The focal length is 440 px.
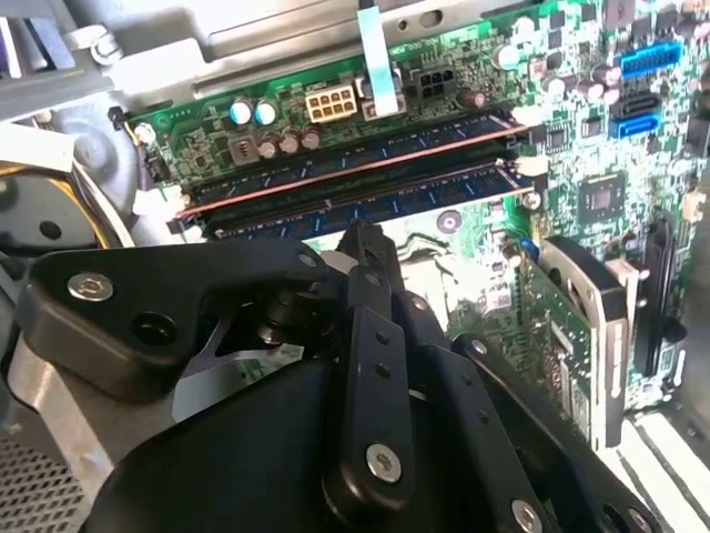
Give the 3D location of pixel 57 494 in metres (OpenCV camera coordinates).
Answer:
(-0.096, 0.074, 0.140)

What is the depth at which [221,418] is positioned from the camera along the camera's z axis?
0.211ft

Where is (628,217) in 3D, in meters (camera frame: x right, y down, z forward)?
(0.134, -0.024, 0.212)

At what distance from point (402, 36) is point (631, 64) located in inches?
3.63

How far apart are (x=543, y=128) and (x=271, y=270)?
0.424ft

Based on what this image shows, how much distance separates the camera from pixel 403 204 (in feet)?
0.578

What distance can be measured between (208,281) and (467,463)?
0.056m

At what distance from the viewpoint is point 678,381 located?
0.265m

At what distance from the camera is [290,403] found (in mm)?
73

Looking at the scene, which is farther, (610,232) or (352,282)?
(610,232)

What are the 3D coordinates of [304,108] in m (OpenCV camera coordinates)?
(-0.020, -0.063, 0.176)

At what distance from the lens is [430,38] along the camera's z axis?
170 mm

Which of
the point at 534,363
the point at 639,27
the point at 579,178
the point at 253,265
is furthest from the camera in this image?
the point at 534,363

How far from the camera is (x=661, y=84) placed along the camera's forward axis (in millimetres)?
181

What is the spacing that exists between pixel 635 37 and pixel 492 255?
0.349 feet

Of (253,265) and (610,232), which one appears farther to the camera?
(610,232)

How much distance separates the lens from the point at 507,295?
23.2cm

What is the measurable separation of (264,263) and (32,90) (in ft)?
0.337

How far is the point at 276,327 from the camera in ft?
0.351

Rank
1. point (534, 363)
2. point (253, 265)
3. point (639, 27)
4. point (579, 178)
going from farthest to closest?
point (534, 363) → point (579, 178) → point (639, 27) → point (253, 265)

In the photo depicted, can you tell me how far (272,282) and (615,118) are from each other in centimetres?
16.9

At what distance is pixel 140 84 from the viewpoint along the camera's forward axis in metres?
0.179

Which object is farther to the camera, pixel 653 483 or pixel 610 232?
pixel 653 483
